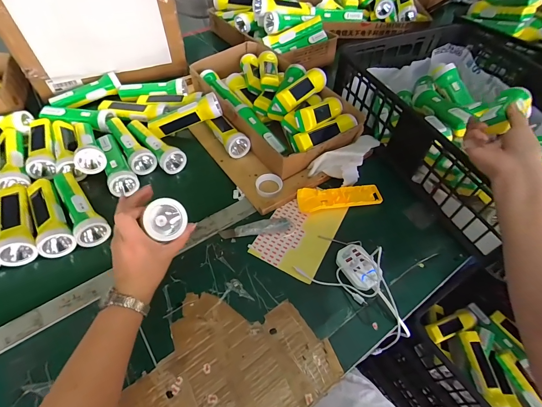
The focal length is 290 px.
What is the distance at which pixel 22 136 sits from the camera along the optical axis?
0.64 m

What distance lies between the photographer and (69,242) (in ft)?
1.63

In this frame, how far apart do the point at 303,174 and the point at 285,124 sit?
112mm

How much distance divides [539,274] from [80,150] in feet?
2.42

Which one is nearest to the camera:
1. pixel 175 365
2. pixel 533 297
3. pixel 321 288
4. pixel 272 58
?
pixel 533 297

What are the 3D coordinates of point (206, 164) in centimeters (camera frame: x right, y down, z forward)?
(-14.8, -8.9, 67.0)

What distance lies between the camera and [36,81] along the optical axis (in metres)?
0.72

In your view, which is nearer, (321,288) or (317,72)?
(321,288)

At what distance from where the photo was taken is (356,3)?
0.96m

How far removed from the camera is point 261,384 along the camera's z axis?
1.284 feet

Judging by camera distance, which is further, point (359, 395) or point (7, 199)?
point (7, 199)

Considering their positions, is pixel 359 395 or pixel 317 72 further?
pixel 317 72

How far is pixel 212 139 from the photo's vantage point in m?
0.69

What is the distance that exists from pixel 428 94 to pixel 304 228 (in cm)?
39.9

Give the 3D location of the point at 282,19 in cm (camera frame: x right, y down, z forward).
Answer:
(3.1, -50.9, 80.8)

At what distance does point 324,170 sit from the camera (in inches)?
23.70

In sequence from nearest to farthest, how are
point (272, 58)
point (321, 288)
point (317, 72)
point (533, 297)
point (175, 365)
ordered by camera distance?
point (533, 297) → point (175, 365) → point (321, 288) → point (317, 72) → point (272, 58)

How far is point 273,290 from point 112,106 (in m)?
0.58

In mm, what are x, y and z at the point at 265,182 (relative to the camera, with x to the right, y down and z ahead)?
(-12, -43, 601)

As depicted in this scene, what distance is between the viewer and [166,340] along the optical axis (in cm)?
42.4

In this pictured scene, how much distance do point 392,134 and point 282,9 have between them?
0.50m

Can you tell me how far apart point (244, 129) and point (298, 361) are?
455 mm

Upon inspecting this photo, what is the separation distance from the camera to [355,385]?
0.49 m
